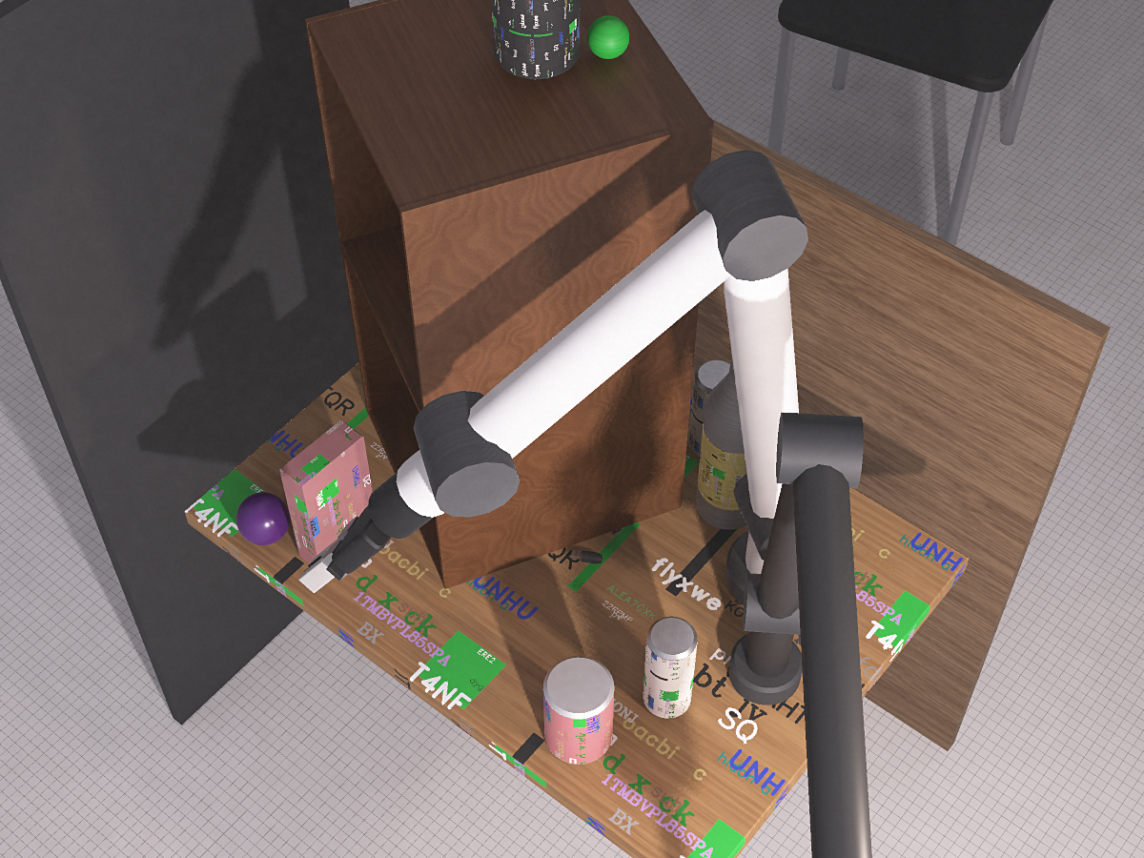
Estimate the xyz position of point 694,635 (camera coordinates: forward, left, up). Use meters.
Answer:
(1.754, -0.128, -0.216)

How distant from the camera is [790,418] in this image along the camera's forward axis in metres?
1.39

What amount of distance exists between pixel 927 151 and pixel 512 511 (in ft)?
6.37

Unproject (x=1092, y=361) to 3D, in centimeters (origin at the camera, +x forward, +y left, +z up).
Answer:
(190.9, -59.1, 7.6)

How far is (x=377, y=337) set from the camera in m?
2.01

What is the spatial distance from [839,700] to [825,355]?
964 millimetres

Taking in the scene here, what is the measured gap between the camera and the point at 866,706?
2708 millimetres

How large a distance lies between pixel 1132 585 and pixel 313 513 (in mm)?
1586

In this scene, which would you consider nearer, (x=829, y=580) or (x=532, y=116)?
(x=829, y=580)

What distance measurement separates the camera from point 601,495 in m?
1.93

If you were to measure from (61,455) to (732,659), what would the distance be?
1.62 meters

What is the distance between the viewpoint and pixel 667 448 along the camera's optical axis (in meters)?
1.91

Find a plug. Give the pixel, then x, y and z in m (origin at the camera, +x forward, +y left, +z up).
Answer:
(587, 556), at (1.960, -0.018, -0.149)

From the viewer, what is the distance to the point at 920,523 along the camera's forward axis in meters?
2.32

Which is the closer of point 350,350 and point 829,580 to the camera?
point 829,580

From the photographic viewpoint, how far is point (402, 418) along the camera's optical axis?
6.873 feet

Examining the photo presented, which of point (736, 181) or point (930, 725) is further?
point (930, 725)

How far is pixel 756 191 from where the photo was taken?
142.6 cm

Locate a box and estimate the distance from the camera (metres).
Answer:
[326,487], 1.865 metres
